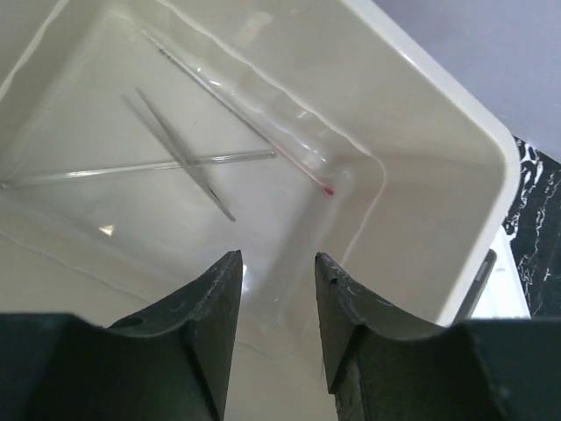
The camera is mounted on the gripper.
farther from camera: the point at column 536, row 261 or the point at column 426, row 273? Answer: The point at column 536, row 261.
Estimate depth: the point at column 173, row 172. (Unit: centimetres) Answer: Approximately 27.0 cm.
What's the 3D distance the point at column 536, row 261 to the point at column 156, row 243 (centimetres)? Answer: Approximately 43.4 cm.
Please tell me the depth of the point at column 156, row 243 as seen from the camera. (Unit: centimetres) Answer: Approximately 27.0 cm.
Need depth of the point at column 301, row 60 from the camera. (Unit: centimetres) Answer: Approximately 20.9 cm.
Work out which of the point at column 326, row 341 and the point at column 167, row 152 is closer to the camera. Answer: The point at column 326, row 341.
